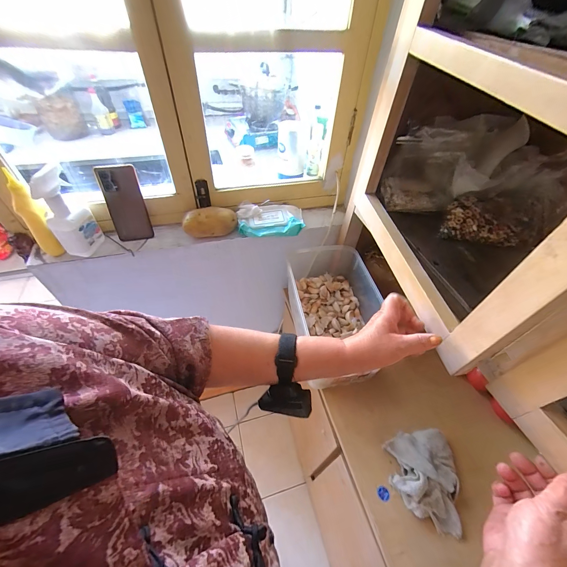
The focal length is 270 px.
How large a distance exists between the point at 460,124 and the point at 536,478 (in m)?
0.649

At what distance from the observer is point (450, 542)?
1.554ft

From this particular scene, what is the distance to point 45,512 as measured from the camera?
122mm

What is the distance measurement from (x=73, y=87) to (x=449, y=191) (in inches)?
79.21

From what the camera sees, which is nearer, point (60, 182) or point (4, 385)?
point (4, 385)

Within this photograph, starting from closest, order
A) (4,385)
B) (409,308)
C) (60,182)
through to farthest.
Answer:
(4,385), (409,308), (60,182)

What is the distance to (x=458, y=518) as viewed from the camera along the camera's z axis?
497 mm

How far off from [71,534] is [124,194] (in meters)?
0.628

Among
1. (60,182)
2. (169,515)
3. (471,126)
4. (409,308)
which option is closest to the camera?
(169,515)

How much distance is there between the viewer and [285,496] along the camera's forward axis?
1.099 metres

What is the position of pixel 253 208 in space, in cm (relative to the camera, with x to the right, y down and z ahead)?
(-7.5, -18.9, 68.3)

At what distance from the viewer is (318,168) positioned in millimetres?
834

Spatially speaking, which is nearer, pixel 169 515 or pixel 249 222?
pixel 169 515

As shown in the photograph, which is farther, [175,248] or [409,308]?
[175,248]

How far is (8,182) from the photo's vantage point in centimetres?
49.3

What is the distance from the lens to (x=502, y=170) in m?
0.559

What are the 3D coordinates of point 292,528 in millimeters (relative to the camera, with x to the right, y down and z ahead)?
(33, 947, 1049)

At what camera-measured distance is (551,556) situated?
23.4cm

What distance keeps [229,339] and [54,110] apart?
1834 mm

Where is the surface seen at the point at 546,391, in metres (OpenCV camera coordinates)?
(0.279, 0.115, 0.288)

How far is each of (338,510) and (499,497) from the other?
95.2 cm

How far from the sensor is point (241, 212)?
678mm

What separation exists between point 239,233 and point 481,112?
0.580 m
